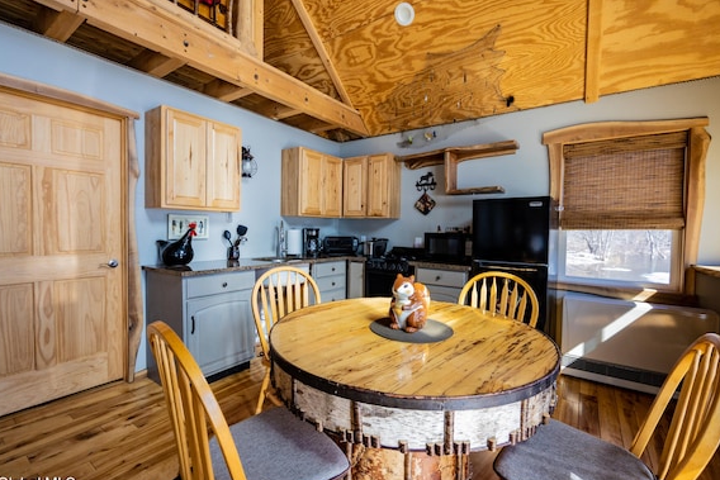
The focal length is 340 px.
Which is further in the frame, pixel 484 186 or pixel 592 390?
pixel 484 186

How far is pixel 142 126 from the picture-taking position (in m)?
2.60

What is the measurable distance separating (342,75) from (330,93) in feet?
0.91

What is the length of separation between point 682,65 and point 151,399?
15.1ft

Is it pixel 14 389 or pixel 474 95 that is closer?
pixel 14 389

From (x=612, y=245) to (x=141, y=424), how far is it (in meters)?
3.89

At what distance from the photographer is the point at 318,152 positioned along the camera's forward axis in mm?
3954

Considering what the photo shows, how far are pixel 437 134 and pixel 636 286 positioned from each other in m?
2.38

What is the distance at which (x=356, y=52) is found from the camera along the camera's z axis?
3.41 metres

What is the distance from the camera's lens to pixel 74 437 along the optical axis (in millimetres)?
1871

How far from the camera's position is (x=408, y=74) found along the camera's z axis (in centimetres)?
344

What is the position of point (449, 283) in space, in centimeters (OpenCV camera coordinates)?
(86, 41, 328)

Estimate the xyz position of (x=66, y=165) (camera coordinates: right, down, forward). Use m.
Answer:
(-2.02, -0.51, 2.25)

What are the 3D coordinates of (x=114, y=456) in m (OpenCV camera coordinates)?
(-1.28, 1.13, 1.73)

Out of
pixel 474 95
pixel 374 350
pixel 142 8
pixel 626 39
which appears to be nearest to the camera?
pixel 374 350

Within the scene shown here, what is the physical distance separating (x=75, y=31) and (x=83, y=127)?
23.8 inches

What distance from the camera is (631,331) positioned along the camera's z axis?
2.65m

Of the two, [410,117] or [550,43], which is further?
[410,117]

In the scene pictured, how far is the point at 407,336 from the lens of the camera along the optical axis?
1390mm

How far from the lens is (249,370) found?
288 cm

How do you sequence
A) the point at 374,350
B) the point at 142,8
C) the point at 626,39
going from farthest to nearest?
1. the point at 626,39
2. the point at 142,8
3. the point at 374,350

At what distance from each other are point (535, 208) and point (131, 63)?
11.3 ft

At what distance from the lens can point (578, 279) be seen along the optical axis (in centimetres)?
318
